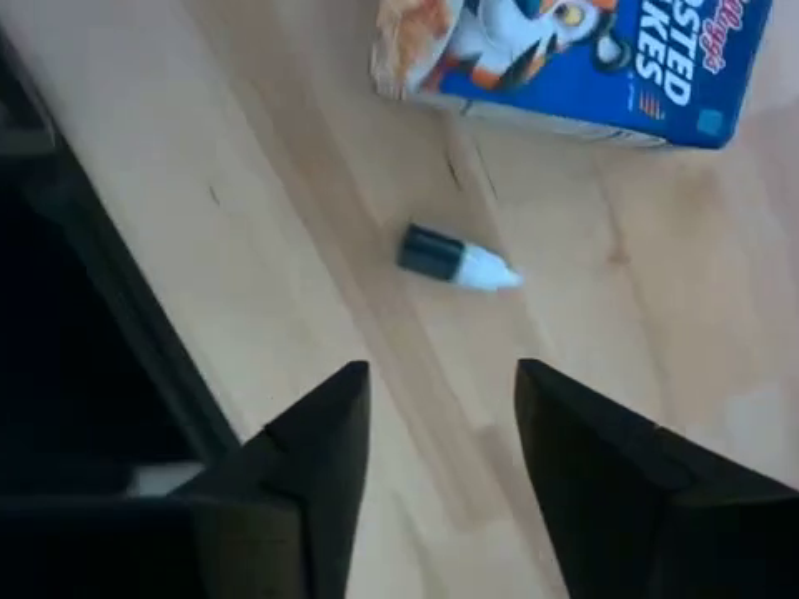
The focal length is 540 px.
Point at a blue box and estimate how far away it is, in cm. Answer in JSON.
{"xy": [573, 60], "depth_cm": 16.7}
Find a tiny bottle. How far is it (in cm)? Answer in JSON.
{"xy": [455, 260], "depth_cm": 20.7}
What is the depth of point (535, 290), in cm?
22.8
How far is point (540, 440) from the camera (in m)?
0.093
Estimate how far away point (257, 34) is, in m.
0.202
